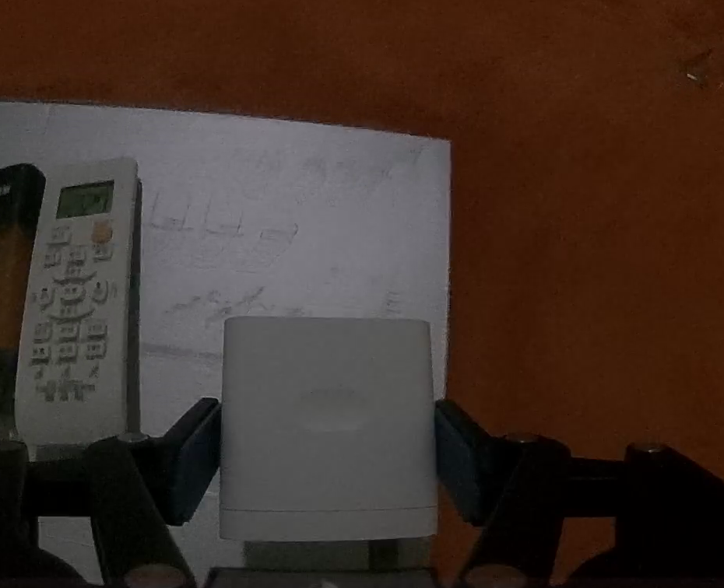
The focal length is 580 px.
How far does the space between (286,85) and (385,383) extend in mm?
243

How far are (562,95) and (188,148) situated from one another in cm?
23.2

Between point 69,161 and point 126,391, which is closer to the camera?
point 126,391

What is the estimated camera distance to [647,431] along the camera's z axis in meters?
0.263

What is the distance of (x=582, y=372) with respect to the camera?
0.894 feet

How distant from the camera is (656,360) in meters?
0.278

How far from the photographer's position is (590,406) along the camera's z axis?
266mm

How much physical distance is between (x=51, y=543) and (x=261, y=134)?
0.210 metres

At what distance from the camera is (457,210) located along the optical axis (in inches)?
11.84

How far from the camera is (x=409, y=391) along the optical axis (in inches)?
5.36

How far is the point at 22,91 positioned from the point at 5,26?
3.26 inches

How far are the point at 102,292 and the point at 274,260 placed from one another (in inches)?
2.95

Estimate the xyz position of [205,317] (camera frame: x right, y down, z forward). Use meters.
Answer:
(-0.065, 0.010, 0.237)

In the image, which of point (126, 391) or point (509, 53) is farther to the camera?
point (509, 53)

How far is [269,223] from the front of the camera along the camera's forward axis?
25.7cm

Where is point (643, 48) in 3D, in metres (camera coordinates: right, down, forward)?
(0.212, -0.180, 0.369)

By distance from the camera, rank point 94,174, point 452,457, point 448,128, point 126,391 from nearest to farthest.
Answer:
1. point 452,457
2. point 126,391
3. point 94,174
4. point 448,128

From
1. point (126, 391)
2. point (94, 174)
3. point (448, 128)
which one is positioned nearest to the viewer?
point (126, 391)

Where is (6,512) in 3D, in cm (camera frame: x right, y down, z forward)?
(-5.0, 3.2, 6.7)

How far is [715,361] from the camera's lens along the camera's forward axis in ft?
0.922

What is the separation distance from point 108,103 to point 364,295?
8.00 inches

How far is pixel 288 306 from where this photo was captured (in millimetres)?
241

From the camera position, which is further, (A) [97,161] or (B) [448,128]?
(B) [448,128]
